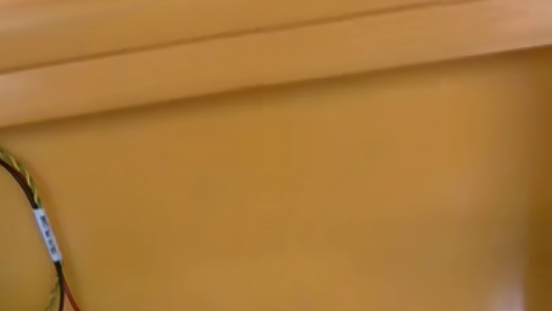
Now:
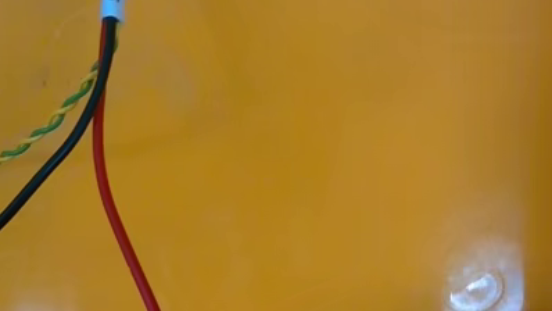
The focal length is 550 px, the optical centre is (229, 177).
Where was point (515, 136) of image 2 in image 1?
out of view
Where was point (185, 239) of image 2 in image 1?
out of view
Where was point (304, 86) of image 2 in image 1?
out of view
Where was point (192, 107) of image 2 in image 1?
out of view
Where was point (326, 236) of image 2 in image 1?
out of view
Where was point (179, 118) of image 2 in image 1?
out of view
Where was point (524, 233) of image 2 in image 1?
out of view
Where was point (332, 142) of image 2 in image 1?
out of view
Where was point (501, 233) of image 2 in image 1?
out of view
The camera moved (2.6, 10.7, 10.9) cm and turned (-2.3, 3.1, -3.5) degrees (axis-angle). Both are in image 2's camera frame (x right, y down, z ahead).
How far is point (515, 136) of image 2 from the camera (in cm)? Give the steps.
In image 1: out of view, so can't triangulate
Depth by eye ≈ 15.6 cm
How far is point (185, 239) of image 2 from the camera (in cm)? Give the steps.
In image 1: out of view, so can't triangulate
Depth by eye ≈ 16.7 cm
